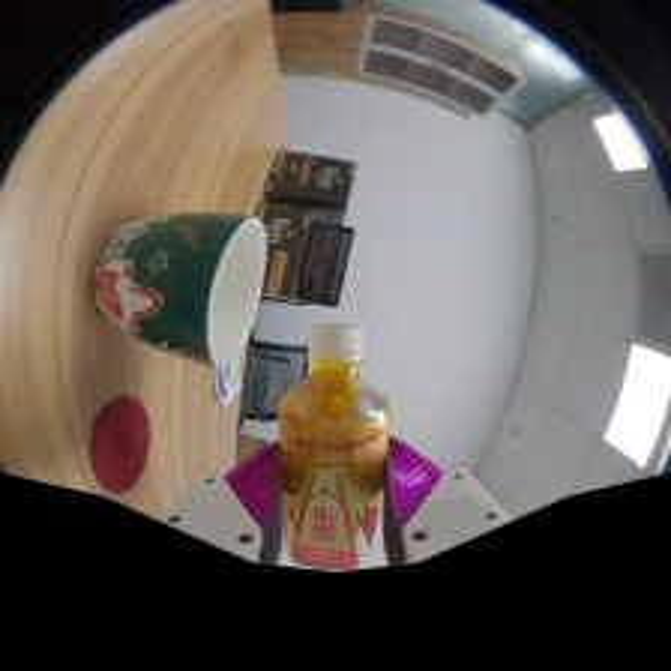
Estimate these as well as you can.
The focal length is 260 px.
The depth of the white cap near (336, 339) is 11 centimeters.
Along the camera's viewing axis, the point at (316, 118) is 144 centimeters out.
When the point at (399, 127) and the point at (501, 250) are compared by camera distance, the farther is the point at (501, 250).
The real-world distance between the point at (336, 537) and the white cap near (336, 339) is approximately 11 centimeters.
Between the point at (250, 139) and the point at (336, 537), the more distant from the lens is the point at (250, 139).
